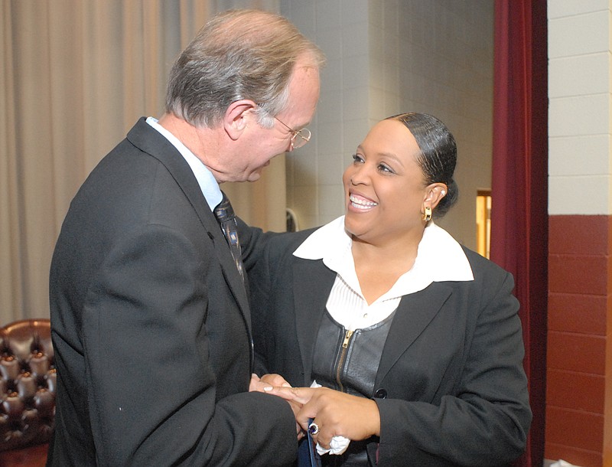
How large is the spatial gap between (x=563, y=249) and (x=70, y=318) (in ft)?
7.15

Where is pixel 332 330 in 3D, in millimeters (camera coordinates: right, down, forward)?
(77, 283, 1606)

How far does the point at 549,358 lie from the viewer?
254 cm

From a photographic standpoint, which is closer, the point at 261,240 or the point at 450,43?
the point at 261,240

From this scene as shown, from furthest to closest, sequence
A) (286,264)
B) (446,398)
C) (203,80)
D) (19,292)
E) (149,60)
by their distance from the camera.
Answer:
1. (149,60)
2. (19,292)
3. (286,264)
4. (446,398)
5. (203,80)

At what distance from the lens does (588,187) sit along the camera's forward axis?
243 centimetres

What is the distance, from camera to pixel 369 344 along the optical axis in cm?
154

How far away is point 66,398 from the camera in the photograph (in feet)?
3.81

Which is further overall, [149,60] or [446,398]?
[149,60]

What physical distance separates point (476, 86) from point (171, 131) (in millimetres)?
4396

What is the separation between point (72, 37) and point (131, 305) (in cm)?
212

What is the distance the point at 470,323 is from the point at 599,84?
4.87ft

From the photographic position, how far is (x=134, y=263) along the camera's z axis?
89 centimetres

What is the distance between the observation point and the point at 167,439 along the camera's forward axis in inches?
35.5

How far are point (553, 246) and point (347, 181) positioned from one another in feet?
4.27

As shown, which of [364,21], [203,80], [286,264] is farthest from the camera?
[364,21]

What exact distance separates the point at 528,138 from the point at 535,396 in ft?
3.92

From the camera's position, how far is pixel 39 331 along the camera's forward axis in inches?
81.8

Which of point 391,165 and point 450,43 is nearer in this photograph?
point 391,165

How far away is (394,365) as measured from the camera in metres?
1.49

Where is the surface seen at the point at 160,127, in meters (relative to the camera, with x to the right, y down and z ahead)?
(-0.30, -0.22, 1.14)

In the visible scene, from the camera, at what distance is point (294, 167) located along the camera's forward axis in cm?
389

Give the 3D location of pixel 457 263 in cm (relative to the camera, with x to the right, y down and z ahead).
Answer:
(44, 9, 160)
